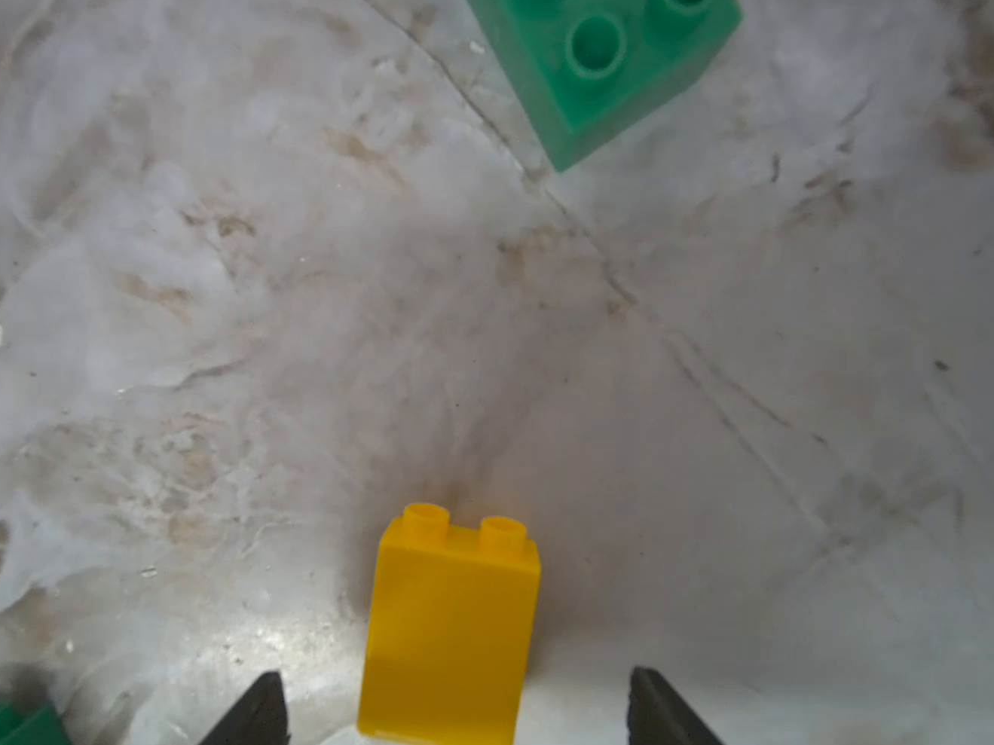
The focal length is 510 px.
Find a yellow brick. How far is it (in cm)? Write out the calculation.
Pixel: (453, 603)
Endpoints: (370, 618), (529, 643)
Size in the image = √((529 − 370)² + (643 − 618)²) = 161 px
True size ≈ 3.1 cm
Depth = focal length × true size ÷ size in the image = 510 × 3.1 ÷ 161 = 9.8 cm
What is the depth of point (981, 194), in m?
0.097
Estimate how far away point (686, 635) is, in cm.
11.0
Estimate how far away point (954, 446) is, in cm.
10.2
